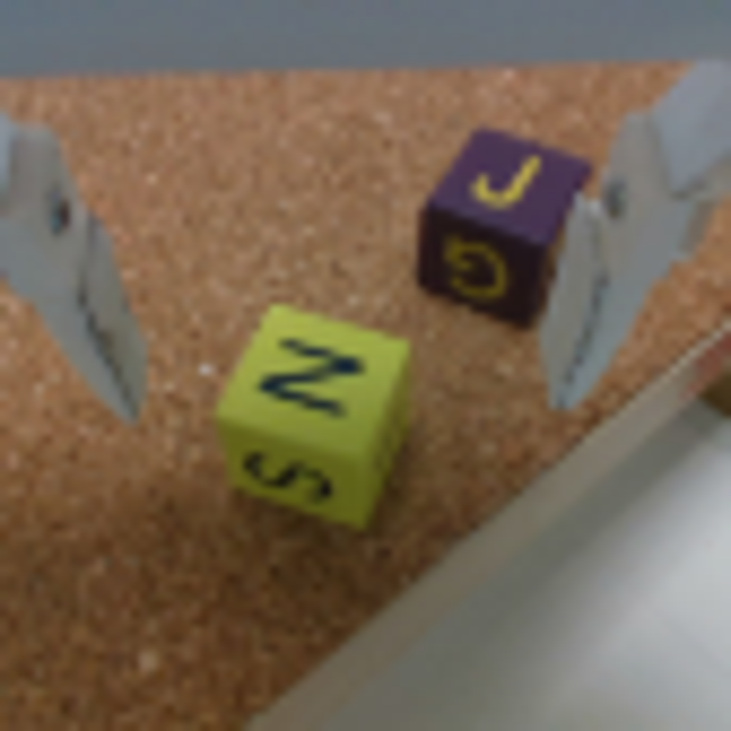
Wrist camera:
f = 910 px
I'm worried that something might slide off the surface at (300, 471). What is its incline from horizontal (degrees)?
90°
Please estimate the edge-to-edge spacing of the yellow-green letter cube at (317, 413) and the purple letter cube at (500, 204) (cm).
4.4 cm
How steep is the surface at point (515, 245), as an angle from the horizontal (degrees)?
88°
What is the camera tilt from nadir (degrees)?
38°
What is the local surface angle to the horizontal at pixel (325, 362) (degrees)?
2°
